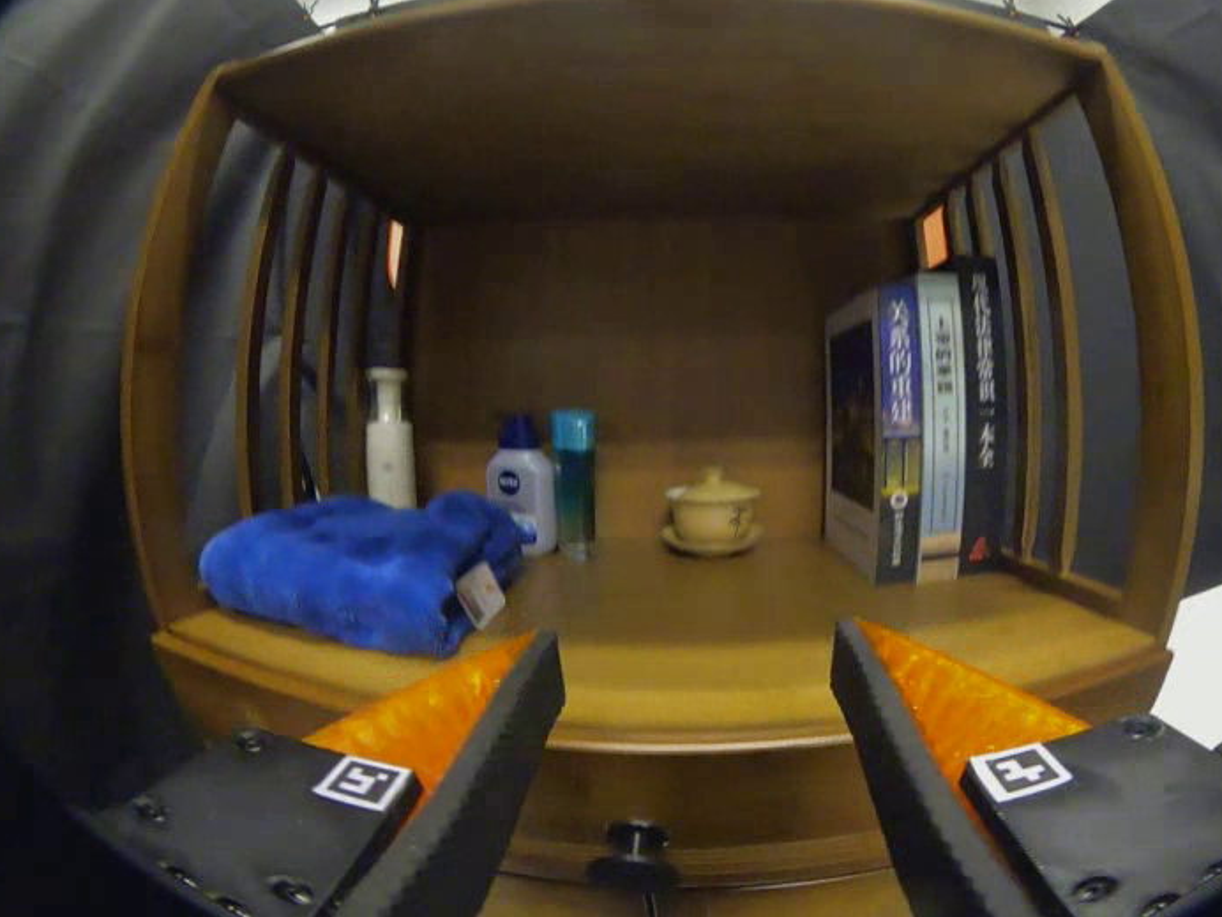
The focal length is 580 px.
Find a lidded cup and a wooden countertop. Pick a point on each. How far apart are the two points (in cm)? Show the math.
Lidded cup: pixel (712, 509), depth ≈ 47.7 cm
Wooden countertop: pixel (701, 647), depth ≈ 29.5 cm
Difference in the image plane ≈ 5.5 cm
Depth difference = 47.7 - 29.5 = 18.2 cm
Distance = sqrt(difference in the image plane^2 + depth difference^2) = sqrt(5.5^2 + 18.2^2) = 19.0 cm
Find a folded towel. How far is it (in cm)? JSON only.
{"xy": [357, 568], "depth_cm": 25.5}
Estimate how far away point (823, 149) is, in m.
0.418
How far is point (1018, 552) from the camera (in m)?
0.372
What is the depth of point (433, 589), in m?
0.255
